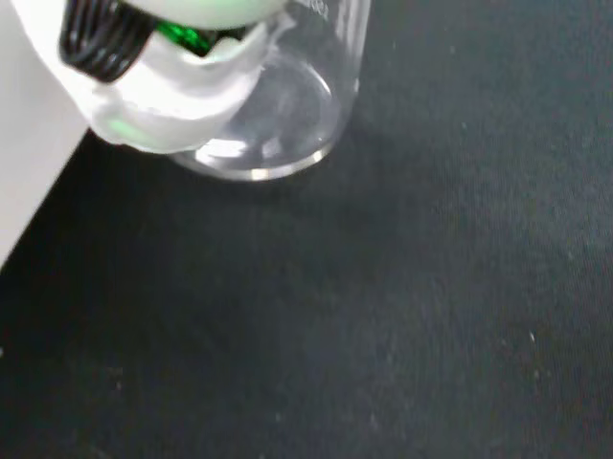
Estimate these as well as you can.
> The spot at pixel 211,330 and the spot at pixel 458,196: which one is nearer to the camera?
spot at pixel 211,330
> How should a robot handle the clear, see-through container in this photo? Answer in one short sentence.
Grip it gently and keep it steady, as it may be breakable.
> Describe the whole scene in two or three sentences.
A clear, rounded container is at the top of the view, partly hidden by a white part with a black coiled piece and a bright green area. Most of the rest is a dark surface with small pale specks and nothing else resting on it. A pale area with a straight edge fills the left side.
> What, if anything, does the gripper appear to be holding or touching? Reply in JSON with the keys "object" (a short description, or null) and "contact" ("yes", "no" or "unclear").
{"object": "clear transparent container", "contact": "unclear"}
